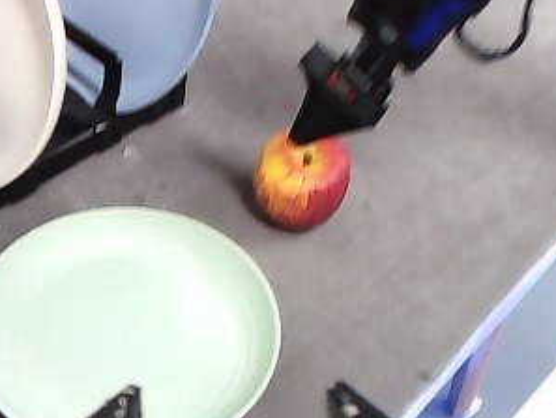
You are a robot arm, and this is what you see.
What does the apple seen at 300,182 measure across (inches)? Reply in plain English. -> To fit around the apple seen at 300,182, the fingers should spread 2.7in.
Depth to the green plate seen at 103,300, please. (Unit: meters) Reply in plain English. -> From where the picture was taken, the green plate seen at 103,300 is about 0.577m away.
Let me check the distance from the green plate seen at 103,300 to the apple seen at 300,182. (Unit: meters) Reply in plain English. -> Measured point to point, the green plate seen at 103,300 and the apple seen at 300,182 are 0.165m apart.
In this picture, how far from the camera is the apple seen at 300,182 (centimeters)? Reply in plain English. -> The apple seen at 300,182 appears at a camera distance of 61.6cm.
